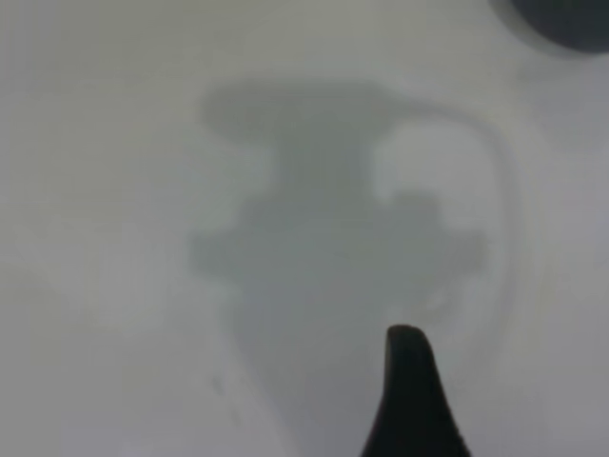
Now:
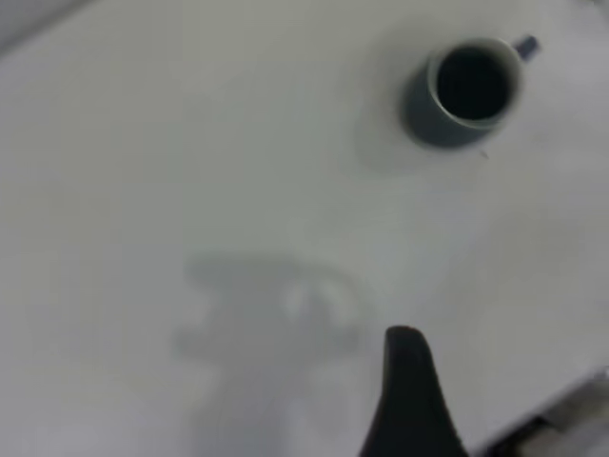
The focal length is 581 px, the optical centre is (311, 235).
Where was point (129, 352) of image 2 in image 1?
[291, 208]
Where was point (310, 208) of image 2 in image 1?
out of view
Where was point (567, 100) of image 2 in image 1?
out of view
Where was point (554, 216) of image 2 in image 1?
out of view
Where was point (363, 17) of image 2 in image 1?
out of view
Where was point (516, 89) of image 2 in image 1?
out of view
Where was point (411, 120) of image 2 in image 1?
out of view
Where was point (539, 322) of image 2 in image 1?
out of view
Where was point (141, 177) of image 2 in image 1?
out of view
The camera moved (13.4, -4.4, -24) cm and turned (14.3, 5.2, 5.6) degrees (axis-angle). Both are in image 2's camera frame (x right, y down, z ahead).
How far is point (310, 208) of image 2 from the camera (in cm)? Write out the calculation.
Same point in image 1: out of view, so can't triangulate
Depth ~ 57.3 cm
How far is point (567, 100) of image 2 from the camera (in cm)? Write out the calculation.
Same point in image 1: out of view, so can't triangulate
Depth ~ 58.9 cm
